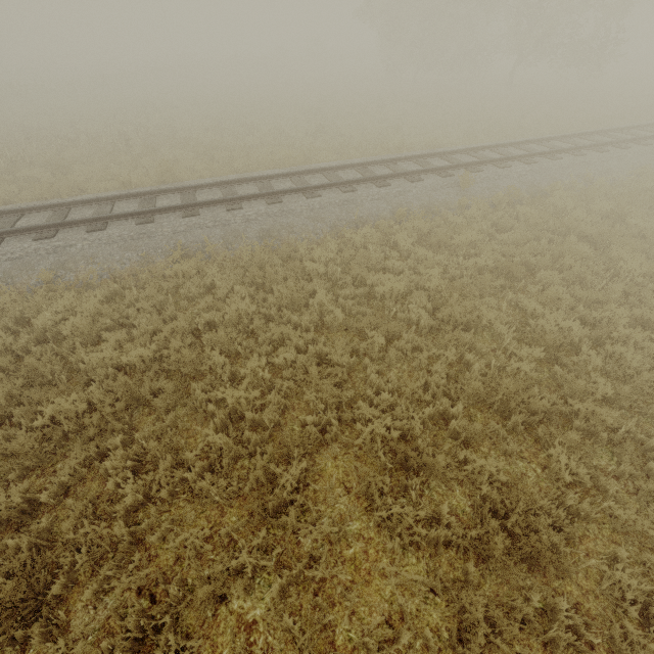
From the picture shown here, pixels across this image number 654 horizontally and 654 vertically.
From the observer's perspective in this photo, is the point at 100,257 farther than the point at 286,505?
Yes

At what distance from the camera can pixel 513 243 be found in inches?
346

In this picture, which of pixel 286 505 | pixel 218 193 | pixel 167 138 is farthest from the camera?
pixel 167 138

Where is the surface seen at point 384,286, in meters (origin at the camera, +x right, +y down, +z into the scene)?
(1.22, -0.85, 6.89)

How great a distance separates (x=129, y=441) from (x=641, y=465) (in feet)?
24.4

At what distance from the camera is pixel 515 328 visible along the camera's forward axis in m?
6.09

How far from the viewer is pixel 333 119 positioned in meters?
19.8

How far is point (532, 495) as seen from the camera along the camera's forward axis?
3.76 metres

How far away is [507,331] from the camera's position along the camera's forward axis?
6121 millimetres

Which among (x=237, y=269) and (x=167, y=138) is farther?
(x=167, y=138)

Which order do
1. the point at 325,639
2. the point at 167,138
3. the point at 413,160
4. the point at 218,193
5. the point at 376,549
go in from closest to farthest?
the point at 325,639 → the point at 376,549 → the point at 218,193 → the point at 413,160 → the point at 167,138

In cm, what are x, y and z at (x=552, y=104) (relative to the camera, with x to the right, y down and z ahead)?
(1561, -1540, 2266)

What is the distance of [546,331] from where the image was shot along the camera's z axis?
6.13 m

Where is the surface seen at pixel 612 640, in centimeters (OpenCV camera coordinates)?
(285, 312, 326)

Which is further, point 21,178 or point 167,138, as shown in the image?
point 167,138

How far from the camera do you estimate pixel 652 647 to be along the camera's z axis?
114 inches

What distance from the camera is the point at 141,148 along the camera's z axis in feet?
50.0

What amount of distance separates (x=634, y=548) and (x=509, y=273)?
5368 mm

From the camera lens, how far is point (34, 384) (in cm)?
563

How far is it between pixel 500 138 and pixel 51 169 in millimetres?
20029

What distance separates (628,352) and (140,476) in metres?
7.76

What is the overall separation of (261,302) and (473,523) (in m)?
5.33

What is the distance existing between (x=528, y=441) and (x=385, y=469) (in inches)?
87.3
